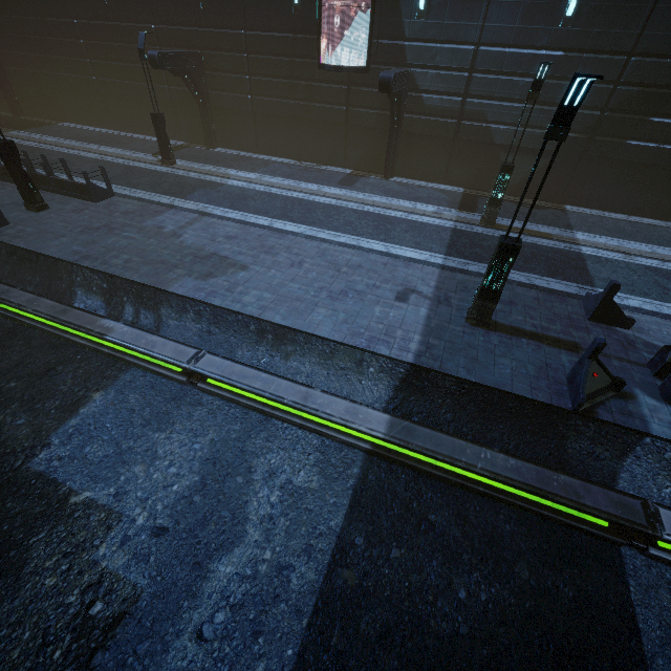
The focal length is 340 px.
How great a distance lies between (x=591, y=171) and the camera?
16.3 m

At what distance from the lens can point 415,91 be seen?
16.9 m

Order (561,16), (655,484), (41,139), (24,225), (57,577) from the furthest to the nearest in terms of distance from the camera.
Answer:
1. (41,139)
2. (561,16)
3. (24,225)
4. (655,484)
5. (57,577)

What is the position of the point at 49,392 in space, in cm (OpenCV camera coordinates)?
(-713, 143, 838)

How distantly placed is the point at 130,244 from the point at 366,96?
46.2ft

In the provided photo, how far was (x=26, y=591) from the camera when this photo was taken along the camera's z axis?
545 cm

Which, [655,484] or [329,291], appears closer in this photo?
[655,484]

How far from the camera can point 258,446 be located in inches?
298

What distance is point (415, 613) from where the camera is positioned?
18.0 feet

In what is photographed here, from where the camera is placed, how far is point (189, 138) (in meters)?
23.0

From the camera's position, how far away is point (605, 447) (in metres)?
7.33

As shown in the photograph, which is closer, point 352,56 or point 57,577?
point 57,577

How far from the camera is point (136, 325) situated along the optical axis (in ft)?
33.3

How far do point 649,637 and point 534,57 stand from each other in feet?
64.2

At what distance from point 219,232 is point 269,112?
1143cm

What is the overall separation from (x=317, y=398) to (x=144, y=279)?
6.90 metres

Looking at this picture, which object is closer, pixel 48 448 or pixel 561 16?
pixel 48 448

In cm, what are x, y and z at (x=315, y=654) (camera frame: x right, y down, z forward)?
(-31, 482, 506)

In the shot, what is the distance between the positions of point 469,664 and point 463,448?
3308 mm

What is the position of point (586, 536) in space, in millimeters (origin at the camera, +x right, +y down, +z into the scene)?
(4868, 3892, 6504)

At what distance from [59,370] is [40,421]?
5.45 ft

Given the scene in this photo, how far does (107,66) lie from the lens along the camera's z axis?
71.4 feet

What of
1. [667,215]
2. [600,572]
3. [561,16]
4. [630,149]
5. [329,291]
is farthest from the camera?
[667,215]
